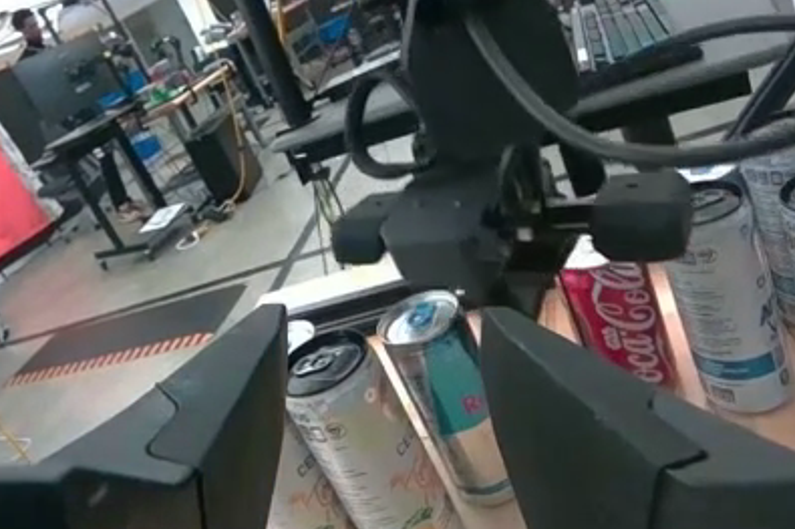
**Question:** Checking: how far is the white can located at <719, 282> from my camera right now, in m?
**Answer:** 0.397m

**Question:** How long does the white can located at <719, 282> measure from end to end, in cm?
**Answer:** 15.9cm

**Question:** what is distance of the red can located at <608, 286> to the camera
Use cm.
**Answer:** 45.1cm

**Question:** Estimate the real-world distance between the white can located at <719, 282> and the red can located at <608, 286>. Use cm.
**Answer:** 7.1cm

